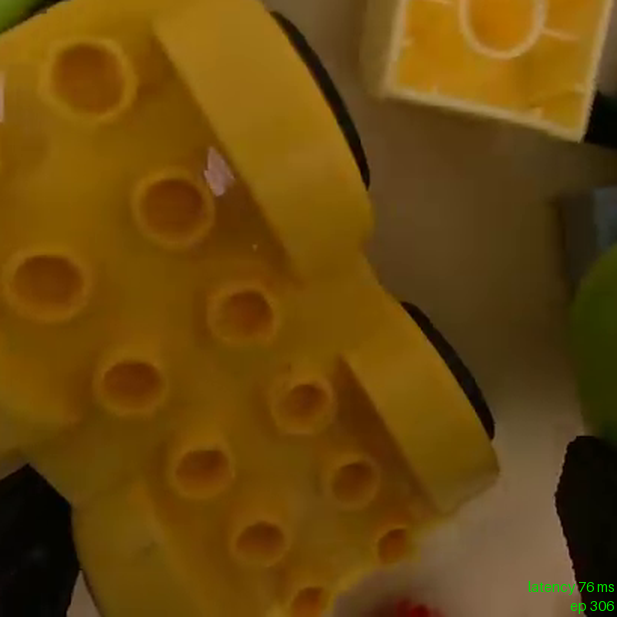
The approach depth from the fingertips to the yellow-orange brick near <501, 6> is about 2.8 centimetres.
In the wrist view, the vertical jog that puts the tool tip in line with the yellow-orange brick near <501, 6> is 6.8 centimetres up.
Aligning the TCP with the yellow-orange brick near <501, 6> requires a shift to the right.
